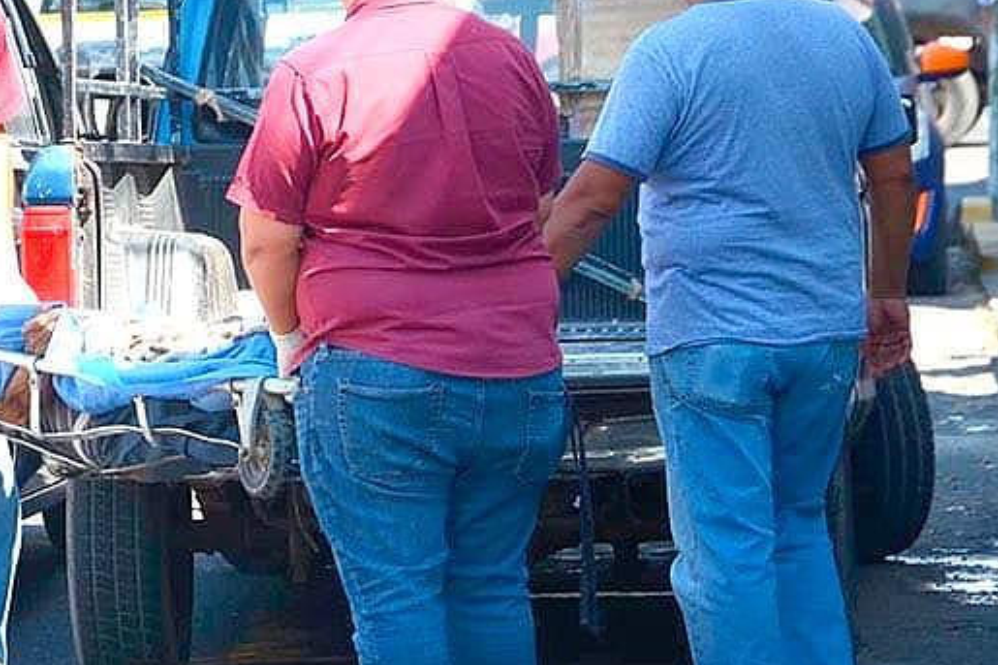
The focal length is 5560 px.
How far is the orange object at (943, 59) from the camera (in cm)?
4043.7
